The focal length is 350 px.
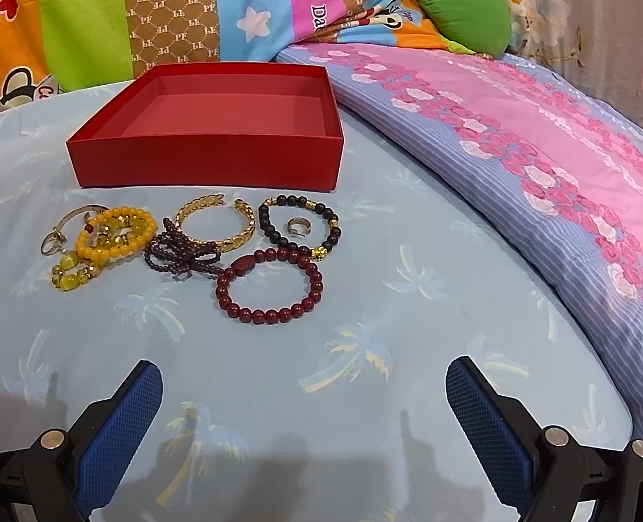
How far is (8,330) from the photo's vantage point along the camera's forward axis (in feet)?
0.531

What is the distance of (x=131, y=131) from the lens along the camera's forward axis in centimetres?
34.8

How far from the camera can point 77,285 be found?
19.6 centimetres

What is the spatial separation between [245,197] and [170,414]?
18.0 centimetres

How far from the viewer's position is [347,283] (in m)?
0.226

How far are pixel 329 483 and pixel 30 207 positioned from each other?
0.335m

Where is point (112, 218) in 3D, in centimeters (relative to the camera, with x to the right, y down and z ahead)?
(-16.1, -3.4, 23.8)

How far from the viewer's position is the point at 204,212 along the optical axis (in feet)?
0.856

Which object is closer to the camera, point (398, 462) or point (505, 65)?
point (398, 462)

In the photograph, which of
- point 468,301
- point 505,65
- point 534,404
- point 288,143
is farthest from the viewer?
point 505,65

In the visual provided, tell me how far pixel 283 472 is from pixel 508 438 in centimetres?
10.8

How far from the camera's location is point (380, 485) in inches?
5.47

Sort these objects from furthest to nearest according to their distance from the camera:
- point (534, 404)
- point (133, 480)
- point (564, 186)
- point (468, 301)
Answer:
point (564, 186) → point (468, 301) → point (534, 404) → point (133, 480)

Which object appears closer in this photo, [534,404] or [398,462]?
[398,462]

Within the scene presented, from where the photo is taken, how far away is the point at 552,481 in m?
0.051

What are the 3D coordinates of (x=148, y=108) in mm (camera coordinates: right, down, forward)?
(-226, -204, 395)

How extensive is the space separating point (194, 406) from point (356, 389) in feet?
0.273

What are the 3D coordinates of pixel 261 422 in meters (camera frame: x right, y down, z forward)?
(-0.028, 0.078, 0.156)

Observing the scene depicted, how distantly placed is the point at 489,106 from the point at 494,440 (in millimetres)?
496

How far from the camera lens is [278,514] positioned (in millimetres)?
125

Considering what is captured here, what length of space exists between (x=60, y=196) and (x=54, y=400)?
0.208 metres

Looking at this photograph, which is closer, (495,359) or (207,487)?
(207,487)

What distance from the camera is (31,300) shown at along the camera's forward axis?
181mm
